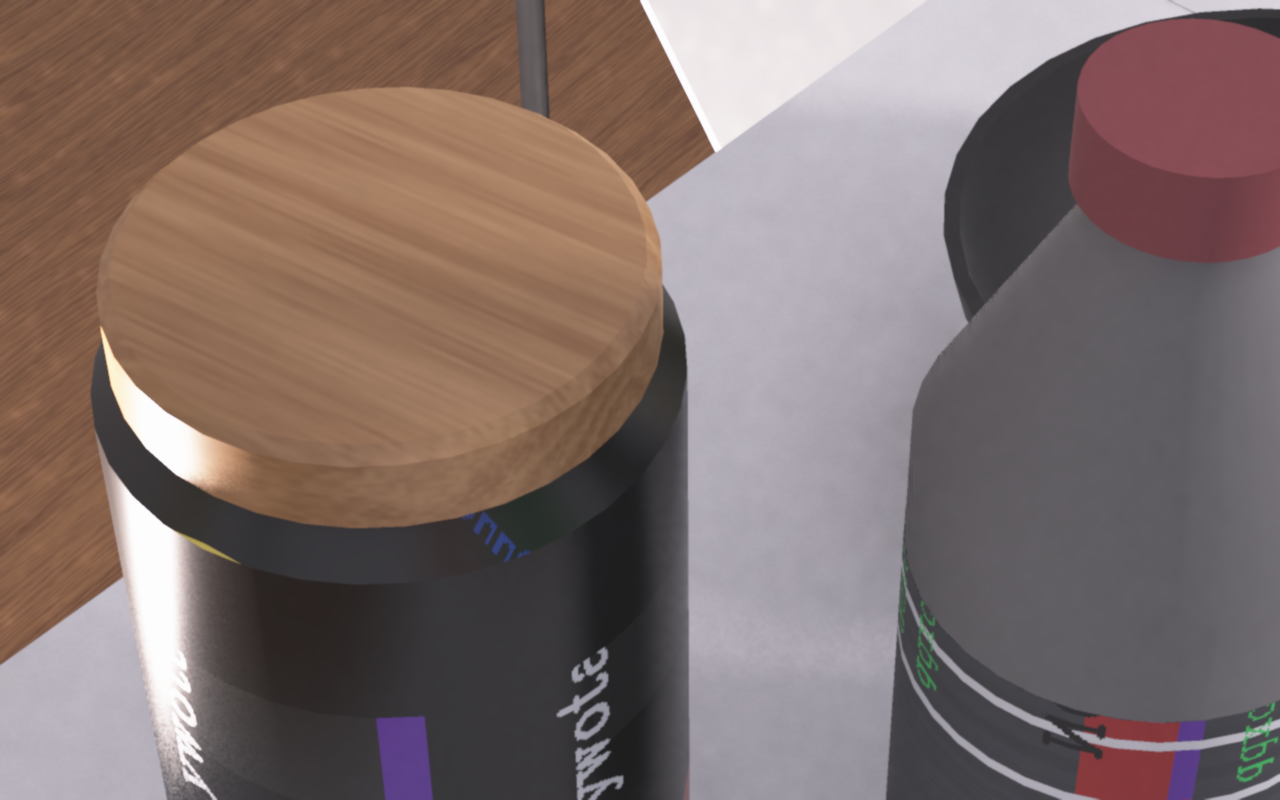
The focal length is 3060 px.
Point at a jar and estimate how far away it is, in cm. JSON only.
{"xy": [400, 459], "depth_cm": 37.9}
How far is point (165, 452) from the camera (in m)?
0.39
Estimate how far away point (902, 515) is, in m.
0.57
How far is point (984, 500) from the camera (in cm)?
38.6
